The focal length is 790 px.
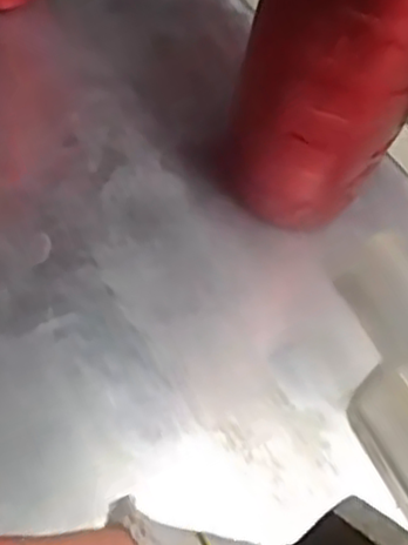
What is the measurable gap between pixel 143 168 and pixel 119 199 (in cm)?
2.6

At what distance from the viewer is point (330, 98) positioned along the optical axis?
339mm

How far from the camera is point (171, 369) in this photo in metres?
0.367

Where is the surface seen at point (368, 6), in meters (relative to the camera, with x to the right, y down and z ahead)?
(0.063, -0.102, 0.301)

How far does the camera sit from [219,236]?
40.3cm

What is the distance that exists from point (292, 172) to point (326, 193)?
0.077ft

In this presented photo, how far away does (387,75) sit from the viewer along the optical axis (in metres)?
0.321

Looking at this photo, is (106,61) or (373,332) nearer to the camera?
(373,332)

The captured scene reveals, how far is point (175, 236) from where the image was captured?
1.312 ft

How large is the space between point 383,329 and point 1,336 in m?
0.180

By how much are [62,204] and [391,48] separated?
0.594ft

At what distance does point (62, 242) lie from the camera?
39.0 centimetres

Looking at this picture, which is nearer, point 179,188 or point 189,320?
point 189,320

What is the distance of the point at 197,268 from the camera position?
0.390 meters

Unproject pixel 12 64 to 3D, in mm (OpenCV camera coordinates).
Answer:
(-115, -125, 458)

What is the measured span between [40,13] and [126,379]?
0.247 m

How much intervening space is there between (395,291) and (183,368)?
11.0 centimetres

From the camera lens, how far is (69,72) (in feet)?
1.498

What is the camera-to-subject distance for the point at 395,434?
34.1 centimetres

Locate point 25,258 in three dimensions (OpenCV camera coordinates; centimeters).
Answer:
(-8.7, -0.7, 38.3)
